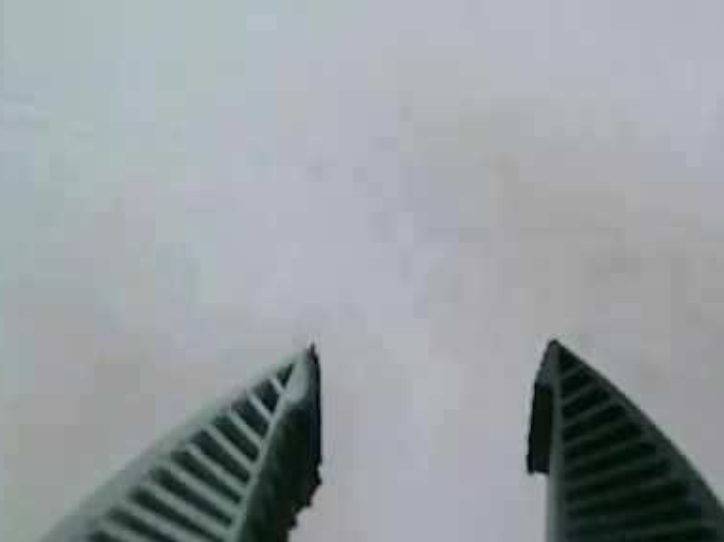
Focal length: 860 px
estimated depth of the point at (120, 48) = 25.6 centimetres
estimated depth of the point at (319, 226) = 22.6 centimetres
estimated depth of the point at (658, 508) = 9.4 centimetres
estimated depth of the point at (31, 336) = 22.3 centimetres
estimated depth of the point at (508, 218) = 22.1 centimetres
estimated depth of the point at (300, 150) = 23.5 centimetres
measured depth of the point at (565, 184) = 22.3 centimetres
